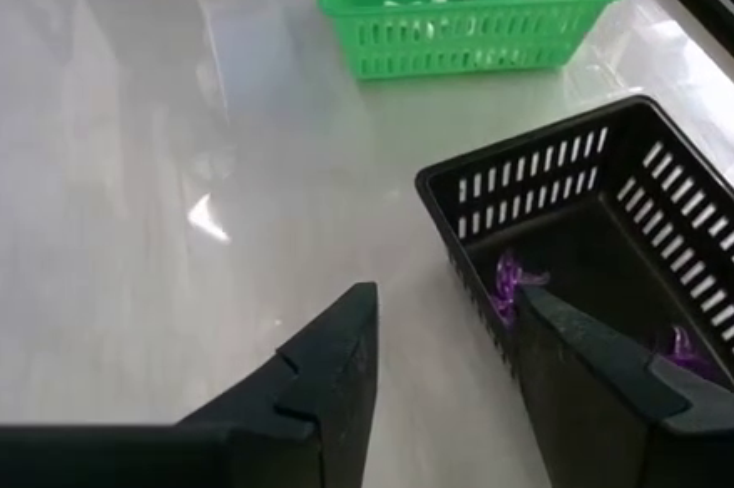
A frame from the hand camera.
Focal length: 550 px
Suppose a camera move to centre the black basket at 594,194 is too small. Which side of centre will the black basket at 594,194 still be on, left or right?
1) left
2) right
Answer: 2) right
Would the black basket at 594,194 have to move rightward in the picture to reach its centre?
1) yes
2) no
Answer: 2) no
